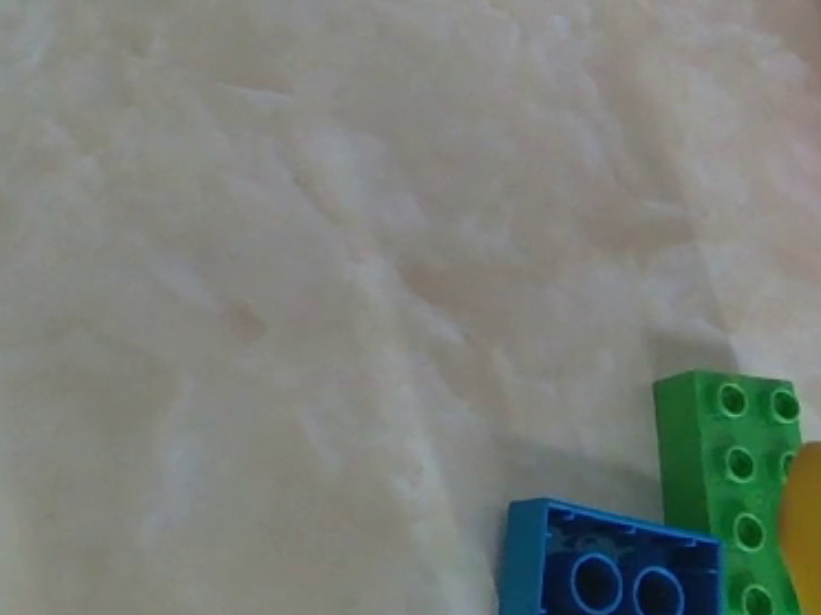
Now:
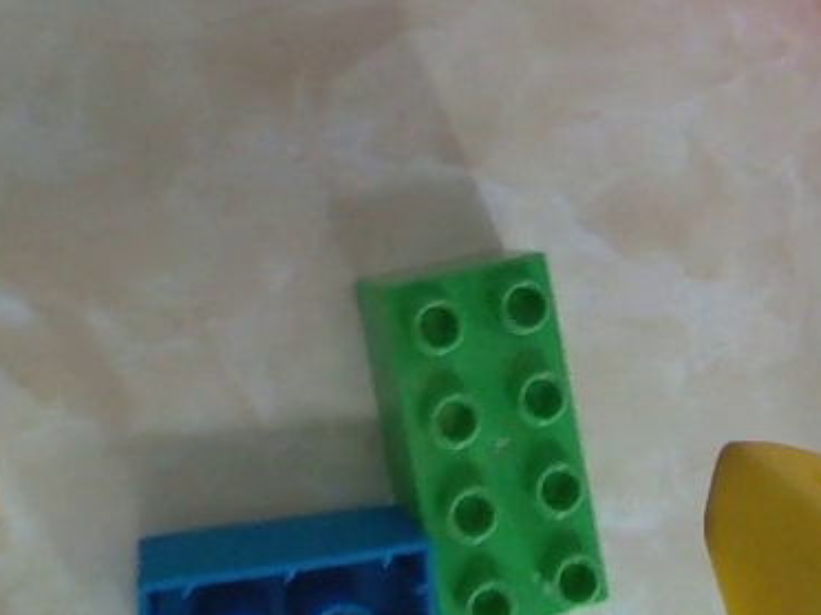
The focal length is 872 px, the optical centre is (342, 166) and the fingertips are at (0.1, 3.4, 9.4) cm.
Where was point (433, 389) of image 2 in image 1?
[722, 443]
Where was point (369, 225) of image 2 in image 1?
[664, 350]
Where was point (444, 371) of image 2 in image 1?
[729, 435]
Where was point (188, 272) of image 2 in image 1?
[554, 343]
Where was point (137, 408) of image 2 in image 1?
[513, 419]
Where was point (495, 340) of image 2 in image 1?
[762, 425]
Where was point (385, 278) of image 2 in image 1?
[682, 377]
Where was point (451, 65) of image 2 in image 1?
[720, 268]
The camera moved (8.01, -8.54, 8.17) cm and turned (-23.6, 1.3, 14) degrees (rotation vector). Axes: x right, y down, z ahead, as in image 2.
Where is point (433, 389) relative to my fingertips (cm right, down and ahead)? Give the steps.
Match in image 1: (722, 443)
Lens distortion: small
Corrected for the turn = (722, 443) rotated by (23.6, -1.3, -14) degrees = (701, -17)
Shift in y = -17 - 389 = -406 px
Pixels from centre = -17 - 166 = -183 px
Depth = (focal length * move down - pixels from centre * move ahead) / shift = (872 * (-8.54) - (-183) * 8.17) / (-406) = (-7446.88 - (-1495.11)) / (-406) = -5951.77 / (-406) = 14.7 cm
Right of the camera = (x - centre x) * depth / focal length = (433 - 342) * 14.7 / 872 = 1.5 cm
Down from the camera = (y - centre y) * depth / focal length = (389 - 166) * 14.7 / 872 = 3.8 cm
From the fingertips = (right, down, depth) - fingertips = (1.5, 3.8, 14.7) - (0.1, 3.4, 9.4) = (1.4, 0.4, 5.3) cm
Between the fingers? no
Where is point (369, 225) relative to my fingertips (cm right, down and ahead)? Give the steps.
Match in image 1: (664, 350)
Lens distortion: small
Corrected for the turn = (664, 350) rotated by (23.6, -1.3, -14) degrees = (638, -94)
Shift in y = -94 - 225 = -319 px
Pixels from centre = -94 - 166 = -260 px
Depth = (focal length * move down - pixels from centre * move ahead) / shift = (872 * (-8.54) - (-260) * 8.17) / (-319) = (-7446.88 - (-2124.2)) / (-319) = -5322.68 / (-319) = 16.7 cm
Right of the camera = (x - centre x) * depth / focal length = (369 - 342) * 16.7 / 872 = 0.5 cm
Down from the camera = (y - centre y) * depth / focal length = (225 - 166) * 16.7 / 872 = 1.1 cm
From the fingertips = (right, down, depth) - fingertips = (0.5, 1.1, 16.7) - (0.1, 3.4, 9.4) = (0.4, -2.3, 7.3) cm
Between the fingers? no
